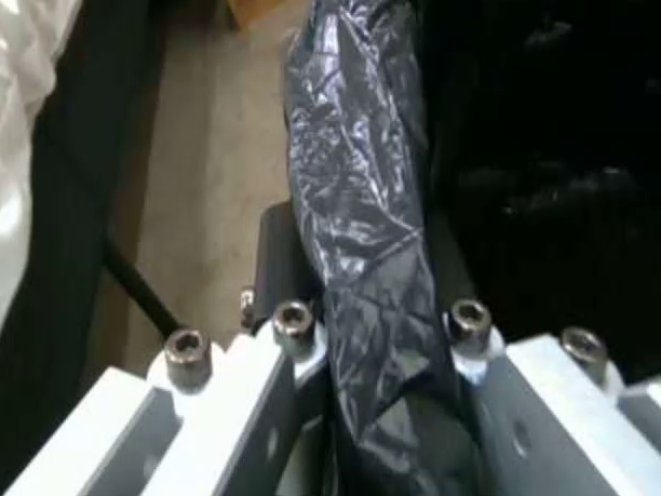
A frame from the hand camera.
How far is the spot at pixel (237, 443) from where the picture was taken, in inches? Its depth is about 2.9 inches.
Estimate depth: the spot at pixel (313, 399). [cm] About 9.6 centimeters from the camera.
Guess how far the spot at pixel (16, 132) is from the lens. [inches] The camera is 16.9 inches from the spot at pixel (16, 132).
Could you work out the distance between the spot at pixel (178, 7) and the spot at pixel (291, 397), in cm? It comes to 149.9 centimeters.
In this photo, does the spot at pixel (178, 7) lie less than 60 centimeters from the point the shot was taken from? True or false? False.
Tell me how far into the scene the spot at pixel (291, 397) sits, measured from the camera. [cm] Looks like 9.2 centimeters.
